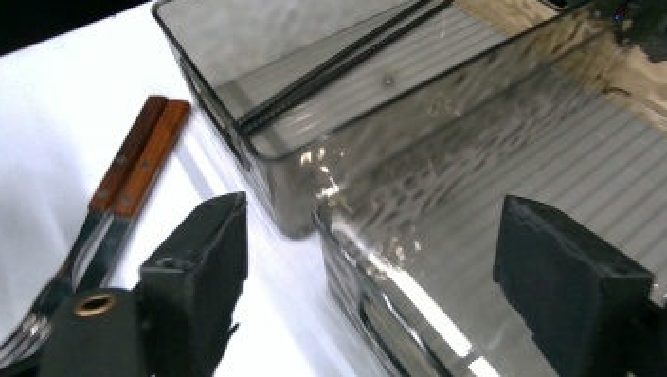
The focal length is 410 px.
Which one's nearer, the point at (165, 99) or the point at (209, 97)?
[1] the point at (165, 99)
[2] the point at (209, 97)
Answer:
[2] the point at (209, 97)
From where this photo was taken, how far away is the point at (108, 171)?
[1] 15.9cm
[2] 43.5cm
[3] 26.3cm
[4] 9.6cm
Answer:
[3] 26.3cm
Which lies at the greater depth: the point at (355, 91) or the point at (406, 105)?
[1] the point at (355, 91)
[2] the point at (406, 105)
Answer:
[1] the point at (355, 91)
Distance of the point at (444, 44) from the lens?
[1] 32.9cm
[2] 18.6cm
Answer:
[1] 32.9cm
